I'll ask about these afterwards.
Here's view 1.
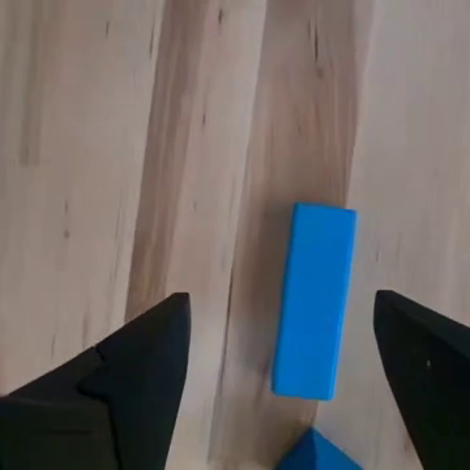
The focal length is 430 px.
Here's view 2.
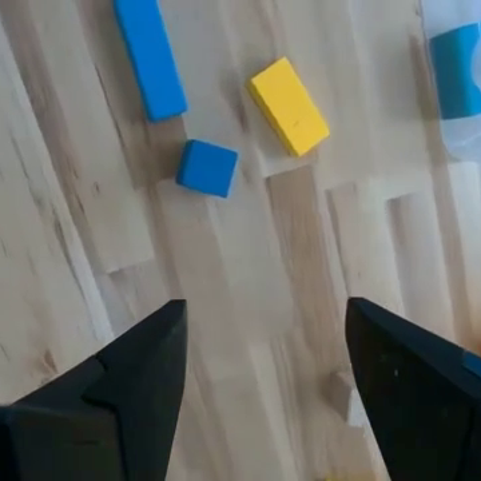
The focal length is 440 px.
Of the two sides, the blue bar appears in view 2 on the left.
